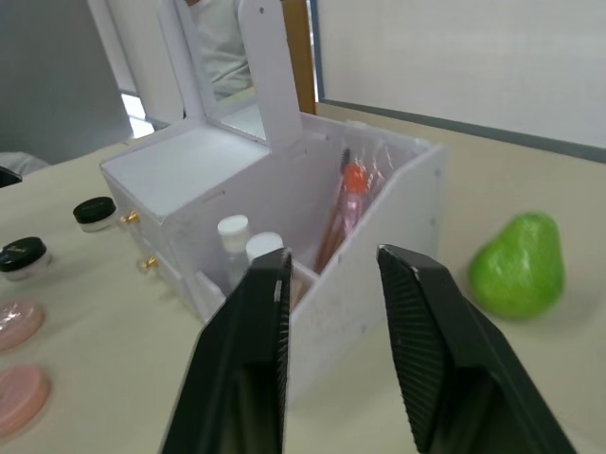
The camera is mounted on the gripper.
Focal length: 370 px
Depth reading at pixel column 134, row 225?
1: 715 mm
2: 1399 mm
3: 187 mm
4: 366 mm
4: 366 mm
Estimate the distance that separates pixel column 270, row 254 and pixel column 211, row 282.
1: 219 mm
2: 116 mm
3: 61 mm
1: 219 mm
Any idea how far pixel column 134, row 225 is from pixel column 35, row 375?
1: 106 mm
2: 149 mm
2: 149 mm
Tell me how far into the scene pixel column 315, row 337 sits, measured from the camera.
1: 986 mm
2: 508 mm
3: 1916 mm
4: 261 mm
4: 261 mm
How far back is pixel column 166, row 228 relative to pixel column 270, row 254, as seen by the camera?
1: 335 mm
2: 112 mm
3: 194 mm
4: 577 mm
3: 194 mm
